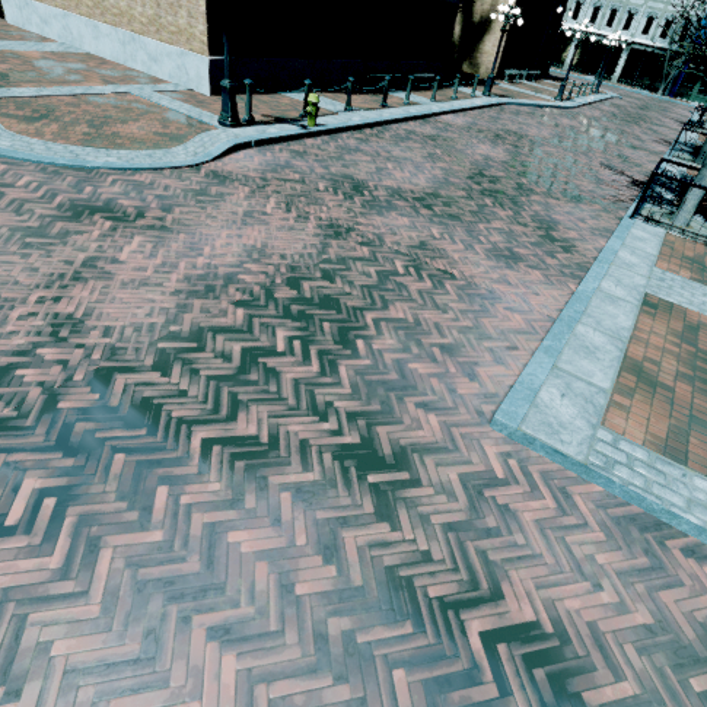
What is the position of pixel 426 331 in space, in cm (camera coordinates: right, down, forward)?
(89, -26, 551)

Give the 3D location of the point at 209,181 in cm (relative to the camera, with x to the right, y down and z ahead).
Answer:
(-245, -297, 828)

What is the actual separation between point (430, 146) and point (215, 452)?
1148 cm

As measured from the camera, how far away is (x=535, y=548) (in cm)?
340

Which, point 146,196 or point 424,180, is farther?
point 424,180

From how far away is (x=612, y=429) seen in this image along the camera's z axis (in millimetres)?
4367

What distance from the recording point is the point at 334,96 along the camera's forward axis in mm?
15424

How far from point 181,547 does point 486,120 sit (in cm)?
1835

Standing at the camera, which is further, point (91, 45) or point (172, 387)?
point (91, 45)

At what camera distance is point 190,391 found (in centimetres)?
427

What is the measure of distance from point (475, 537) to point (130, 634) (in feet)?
7.50

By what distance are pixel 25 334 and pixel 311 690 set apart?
4.01m

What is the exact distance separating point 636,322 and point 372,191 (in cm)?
535

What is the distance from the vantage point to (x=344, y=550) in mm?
3244

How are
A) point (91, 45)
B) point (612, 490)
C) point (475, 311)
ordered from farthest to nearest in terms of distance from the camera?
point (91, 45) > point (475, 311) > point (612, 490)

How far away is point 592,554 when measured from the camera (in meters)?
3.41

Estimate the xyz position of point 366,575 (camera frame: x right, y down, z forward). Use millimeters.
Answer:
(98, 1483, 3122)

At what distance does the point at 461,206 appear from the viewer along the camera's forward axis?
362 inches

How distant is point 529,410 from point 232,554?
9.56 feet

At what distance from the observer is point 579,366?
510 centimetres

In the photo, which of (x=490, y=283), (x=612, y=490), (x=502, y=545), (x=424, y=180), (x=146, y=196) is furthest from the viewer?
(x=424, y=180)

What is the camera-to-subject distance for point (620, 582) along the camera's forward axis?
128 inches

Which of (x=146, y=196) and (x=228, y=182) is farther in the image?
(x=228, y=182)
